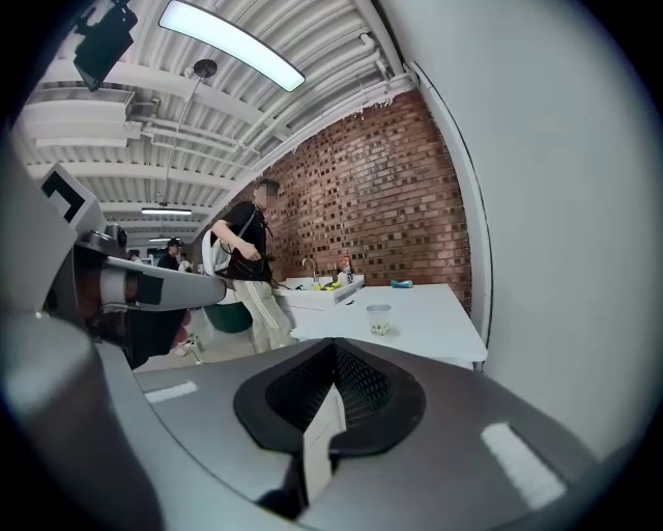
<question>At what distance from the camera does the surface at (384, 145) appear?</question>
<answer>1140 mm</answer>
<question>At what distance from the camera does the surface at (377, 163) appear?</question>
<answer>1197 mm</answer>
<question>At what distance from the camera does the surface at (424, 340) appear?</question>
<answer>367 mm</answer>
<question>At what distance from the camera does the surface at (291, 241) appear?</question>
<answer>1848 mm</answer>
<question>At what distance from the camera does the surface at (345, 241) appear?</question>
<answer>1438 mm</answer>
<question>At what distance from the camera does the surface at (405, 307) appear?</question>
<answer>639 mm</answer>
